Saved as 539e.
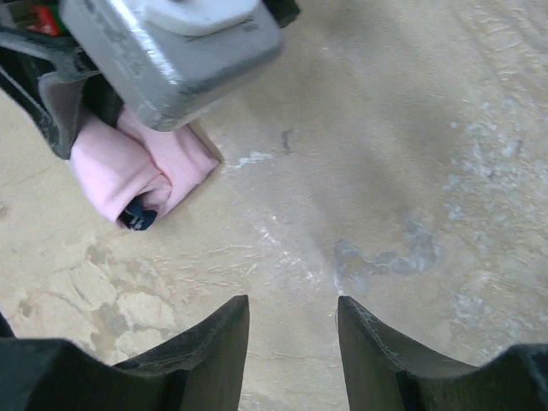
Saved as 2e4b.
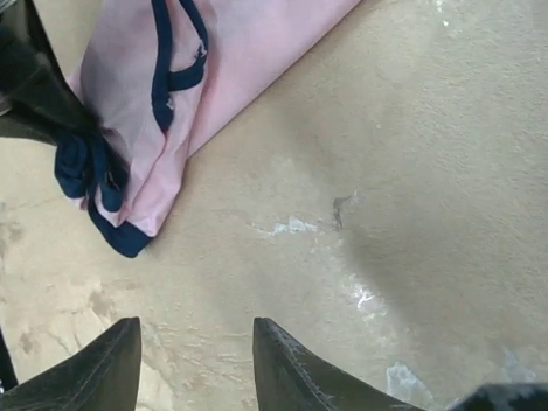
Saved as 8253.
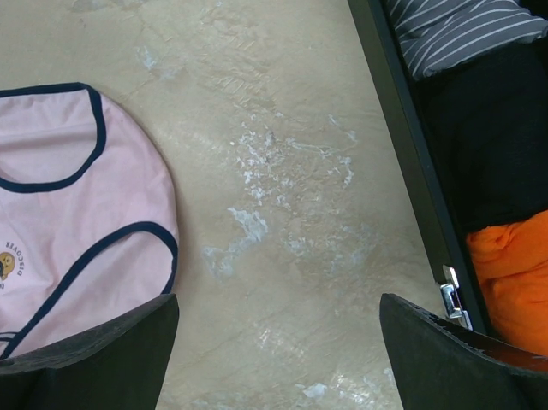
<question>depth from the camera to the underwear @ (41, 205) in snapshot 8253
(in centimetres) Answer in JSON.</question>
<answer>{"answer_cm": 31.3}</answer>
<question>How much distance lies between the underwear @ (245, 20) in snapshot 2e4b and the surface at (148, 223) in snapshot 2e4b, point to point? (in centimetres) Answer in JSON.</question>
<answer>{"answer_cm": 10.5}</answer>
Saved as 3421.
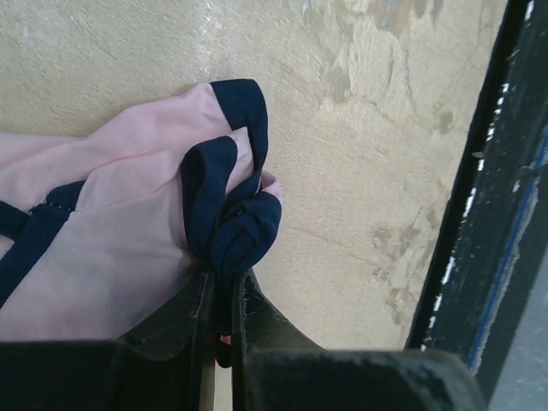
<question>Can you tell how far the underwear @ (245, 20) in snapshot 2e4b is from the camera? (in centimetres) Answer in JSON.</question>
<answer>{"answer_cm": 22.0}</answer>
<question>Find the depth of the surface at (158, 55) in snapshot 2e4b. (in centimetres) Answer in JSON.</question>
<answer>{"answer_cm": 22.3}</answer>
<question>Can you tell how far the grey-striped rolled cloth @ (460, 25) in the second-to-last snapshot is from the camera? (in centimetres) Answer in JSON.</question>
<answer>{"answer_cm": 19.2}</answer>
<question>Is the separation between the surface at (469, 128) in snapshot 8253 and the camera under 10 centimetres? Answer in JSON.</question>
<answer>{"answer": false}</answer>
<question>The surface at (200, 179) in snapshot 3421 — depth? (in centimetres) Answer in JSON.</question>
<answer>{"answer_cm": 12.7}</answer>
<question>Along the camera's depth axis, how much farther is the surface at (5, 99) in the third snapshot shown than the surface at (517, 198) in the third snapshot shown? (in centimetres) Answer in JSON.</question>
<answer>{"answer_cm": 14.5}</answer>
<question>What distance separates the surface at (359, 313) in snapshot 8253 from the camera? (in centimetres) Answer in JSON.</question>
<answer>{"answer_cm": 25.3}</answer>
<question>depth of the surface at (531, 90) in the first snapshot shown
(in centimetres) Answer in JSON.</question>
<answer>{"answer_cm": 16.3}</answer>
